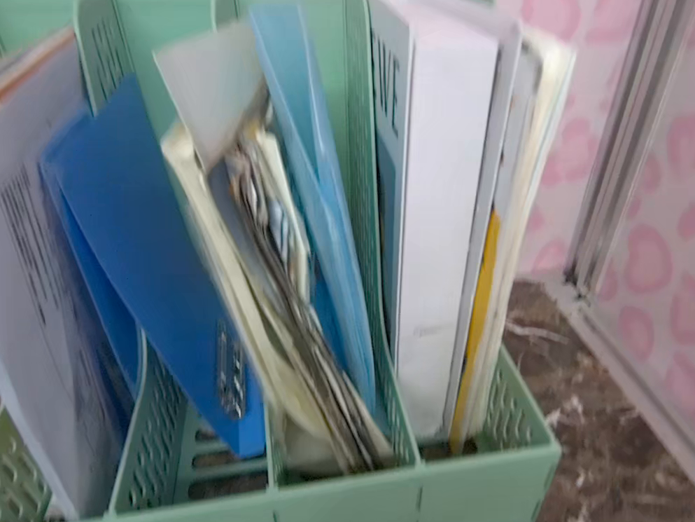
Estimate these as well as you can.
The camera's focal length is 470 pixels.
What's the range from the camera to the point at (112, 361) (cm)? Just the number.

28.6

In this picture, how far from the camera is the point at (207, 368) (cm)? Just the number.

34.7

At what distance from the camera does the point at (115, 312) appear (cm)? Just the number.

27.1

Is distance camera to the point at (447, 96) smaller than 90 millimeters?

No.

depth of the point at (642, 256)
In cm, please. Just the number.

49.6

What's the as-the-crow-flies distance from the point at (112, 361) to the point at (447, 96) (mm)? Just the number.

235

